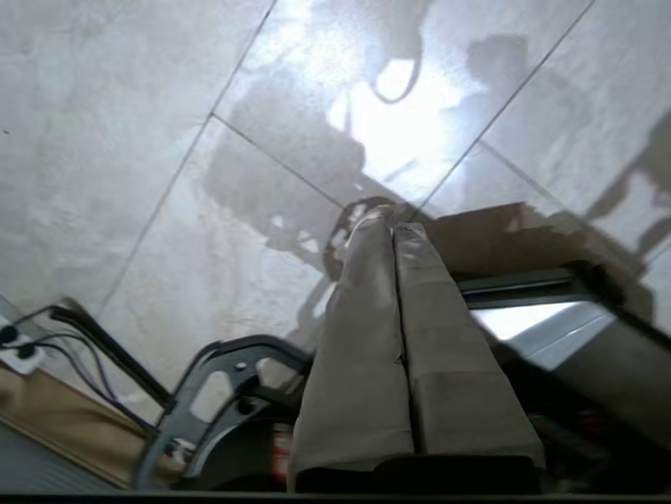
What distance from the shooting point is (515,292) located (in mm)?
499

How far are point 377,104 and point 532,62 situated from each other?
0.215 m

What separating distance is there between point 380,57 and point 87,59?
1.419 ft

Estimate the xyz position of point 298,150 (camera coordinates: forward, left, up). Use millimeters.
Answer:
(688, 56, 153)

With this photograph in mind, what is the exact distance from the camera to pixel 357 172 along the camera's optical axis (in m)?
0.692

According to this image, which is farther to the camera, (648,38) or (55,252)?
(55,252)

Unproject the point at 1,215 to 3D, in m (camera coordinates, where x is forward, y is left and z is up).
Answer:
(0.786, 0.572, 0.063)

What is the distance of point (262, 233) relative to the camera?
751 mm

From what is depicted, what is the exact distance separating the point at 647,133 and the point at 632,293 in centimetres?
25.0

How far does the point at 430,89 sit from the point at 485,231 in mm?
230

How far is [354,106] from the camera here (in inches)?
25.69

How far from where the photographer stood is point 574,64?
595 mm

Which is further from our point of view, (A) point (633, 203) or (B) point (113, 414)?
(B) point (113, 414)

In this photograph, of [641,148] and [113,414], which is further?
[113,414]

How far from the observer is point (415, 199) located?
69.7cm

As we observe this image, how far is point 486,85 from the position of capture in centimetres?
61.8

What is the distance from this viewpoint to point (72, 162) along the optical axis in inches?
29.13

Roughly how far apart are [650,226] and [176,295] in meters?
0.779

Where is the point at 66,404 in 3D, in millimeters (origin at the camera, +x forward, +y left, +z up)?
(888, 525, -297)

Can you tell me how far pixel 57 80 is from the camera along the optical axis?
0.695m

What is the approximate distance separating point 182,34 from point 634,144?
65.5cm
